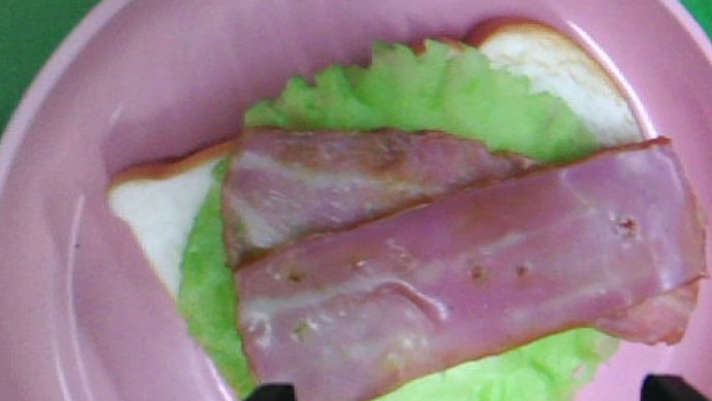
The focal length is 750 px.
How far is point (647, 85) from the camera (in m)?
0.217
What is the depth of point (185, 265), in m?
0.174
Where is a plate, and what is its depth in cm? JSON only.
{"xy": [97, 386], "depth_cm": 18.8}
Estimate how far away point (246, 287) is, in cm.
17.4
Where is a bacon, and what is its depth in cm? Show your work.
Pixel: (483, 269)
Opposite edges: (242, 340), (702, 220)
Apparent span = sqrt((702 - 242)**2 + (340 - 220)**2) = 475 px
Real span ~ 12.8 cm
Distance from the camera = focal length * real span / apparent span = 750 * 12.8 / 475 = 20.2 cm
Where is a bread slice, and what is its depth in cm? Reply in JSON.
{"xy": [158, 196], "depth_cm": 17.1}
